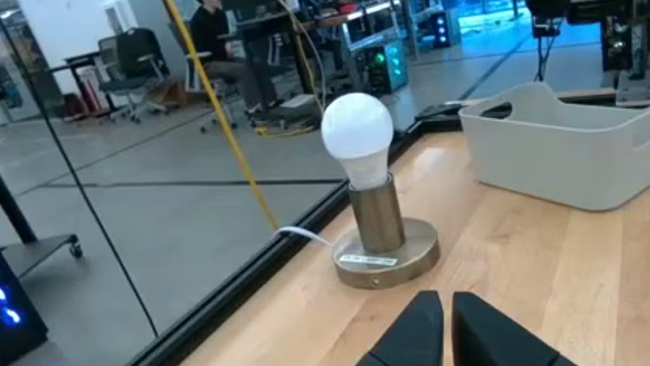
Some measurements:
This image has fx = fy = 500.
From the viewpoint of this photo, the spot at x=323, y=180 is 3.13 m away.
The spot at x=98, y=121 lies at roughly 6.20 m from the camera.
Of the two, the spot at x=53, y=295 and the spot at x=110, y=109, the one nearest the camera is the spot at x=53, y=295.
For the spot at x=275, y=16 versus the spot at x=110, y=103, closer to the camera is the spot at x=275, y=16.
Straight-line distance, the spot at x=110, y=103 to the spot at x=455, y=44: 3.80 m.
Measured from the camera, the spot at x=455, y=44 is 5.18 m away.
